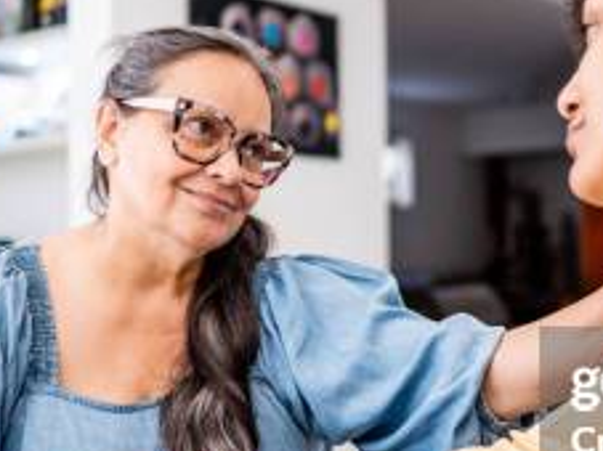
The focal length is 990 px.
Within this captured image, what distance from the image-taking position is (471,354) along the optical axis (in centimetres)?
129

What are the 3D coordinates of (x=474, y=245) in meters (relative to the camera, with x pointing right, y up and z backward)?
(2.36, -0.27, -13.30)

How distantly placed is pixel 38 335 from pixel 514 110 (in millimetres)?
11827

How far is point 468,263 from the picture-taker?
13.3 meters

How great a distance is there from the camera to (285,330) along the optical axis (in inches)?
52.5

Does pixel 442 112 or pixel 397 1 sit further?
pixel 442 112

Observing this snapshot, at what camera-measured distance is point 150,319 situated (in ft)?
4.43

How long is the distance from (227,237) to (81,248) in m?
0.20

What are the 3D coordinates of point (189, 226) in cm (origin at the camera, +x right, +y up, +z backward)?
(-15, 0, -134)

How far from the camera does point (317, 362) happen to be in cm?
130

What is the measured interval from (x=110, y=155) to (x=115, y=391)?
352mm

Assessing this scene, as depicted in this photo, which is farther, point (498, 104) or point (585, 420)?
point (498, 104)

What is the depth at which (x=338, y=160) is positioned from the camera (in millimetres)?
4277

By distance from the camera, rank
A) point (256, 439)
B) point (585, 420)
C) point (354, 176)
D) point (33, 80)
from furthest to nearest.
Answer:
1. point (33, 80)
2. point (354, 176)
3. point (256, 439)
4. point (585, 420)

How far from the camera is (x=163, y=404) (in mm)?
1269

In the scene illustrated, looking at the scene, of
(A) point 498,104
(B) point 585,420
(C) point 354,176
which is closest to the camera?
(B) point 585,420

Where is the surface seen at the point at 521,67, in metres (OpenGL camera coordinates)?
(2.24, 1.60, -9.86)

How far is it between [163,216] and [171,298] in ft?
0.38

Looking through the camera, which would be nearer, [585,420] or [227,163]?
[585,420]

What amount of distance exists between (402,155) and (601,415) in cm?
1104

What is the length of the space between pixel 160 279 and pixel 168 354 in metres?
0.10

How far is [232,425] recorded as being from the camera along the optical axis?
4.09 feet

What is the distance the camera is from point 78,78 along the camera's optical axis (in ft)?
11.9
